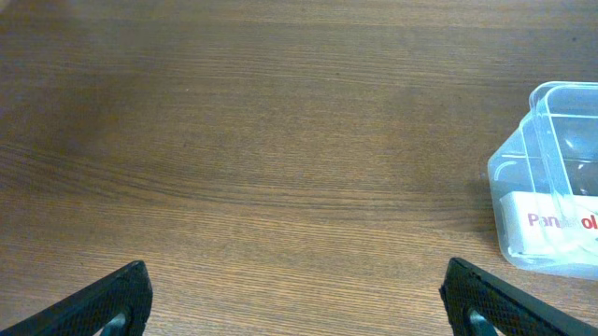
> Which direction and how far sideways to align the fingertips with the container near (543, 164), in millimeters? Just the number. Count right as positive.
+171
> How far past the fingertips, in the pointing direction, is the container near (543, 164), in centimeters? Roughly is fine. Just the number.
12
